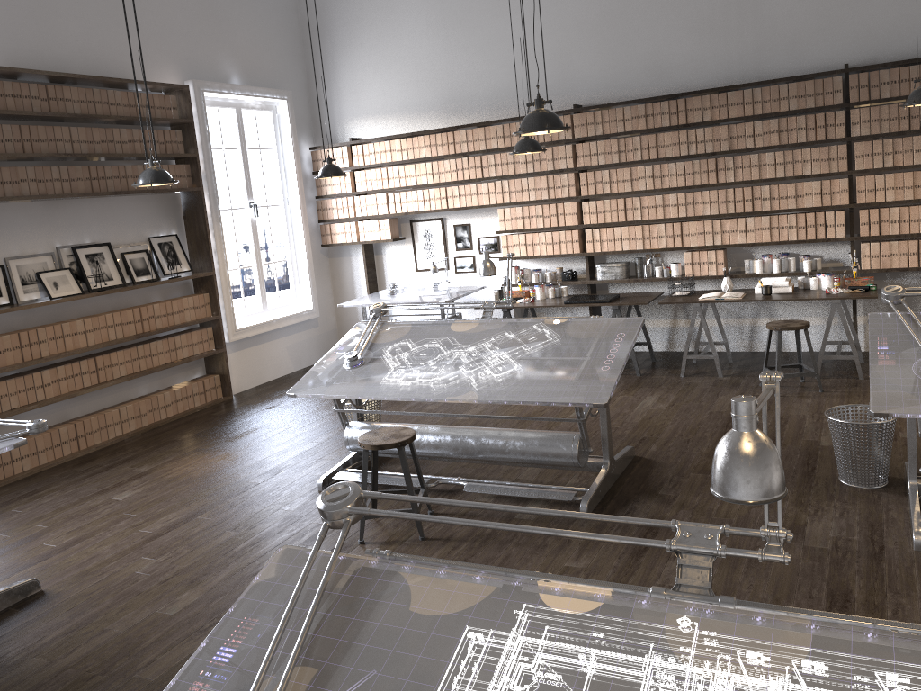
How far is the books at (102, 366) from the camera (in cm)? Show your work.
Edge pixels: (101, 355), (106, 381)
Actual span ≈ 22.6 cm
Span in the image = √((106 − 101)² + (381 − 355)²) = 26 px
Focal length ≈ 800 px
Depth = focal length × actual span / span in the image = 800 × 22.6 / 26 = 695.4 cm
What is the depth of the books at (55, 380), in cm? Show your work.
Edge pixels: (52, 367), (57, 395)
Actual span ≈ 22.8 cm
Span in the image = √((57 − 52)² + (395 − 367)²) = 28 px
Depth = focal length × actual span / span in the image = 800 × 22.8 / 28 = 651.4 cm
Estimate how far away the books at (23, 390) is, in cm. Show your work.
Edge pixels: (18, 375), (25, 405)
Actual span ≈ 23.1 cm
Span in the image = √((25 − 18)² + (405 − 375)²) = 31 px
Depth = focal length × actual span / span in the image = 800 × 23.1 / 31 = 596.1 cm
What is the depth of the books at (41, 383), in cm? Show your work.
Edge pixels: (36, 371), (41, 401)
Actual span ≈ 23.0 cm
Span in the image = √((41 − 36)² + (401 − 371)²) = 30 px
Depth = focal length × actual span / span in the image = 800 × 23.0 / 30 = 613.3 cm
